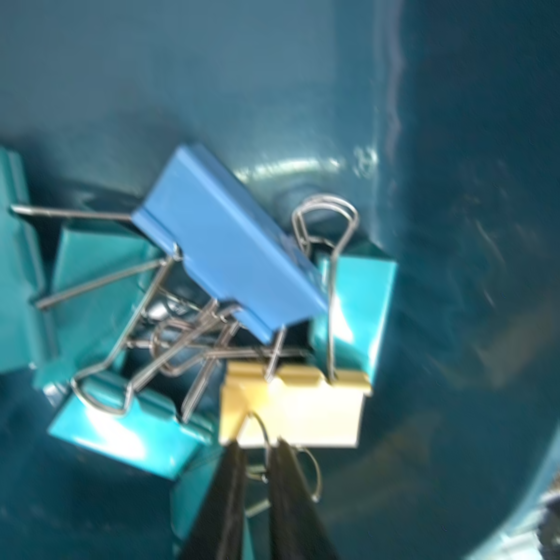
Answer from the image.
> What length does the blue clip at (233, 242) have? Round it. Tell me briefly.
Somewhere around 5 cm.
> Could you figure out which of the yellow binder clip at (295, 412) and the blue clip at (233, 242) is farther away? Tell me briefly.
The yellow binder clip is the more distant one.
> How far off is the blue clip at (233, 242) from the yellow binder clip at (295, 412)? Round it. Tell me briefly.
About 6 cm apart.
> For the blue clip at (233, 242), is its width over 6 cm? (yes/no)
No.
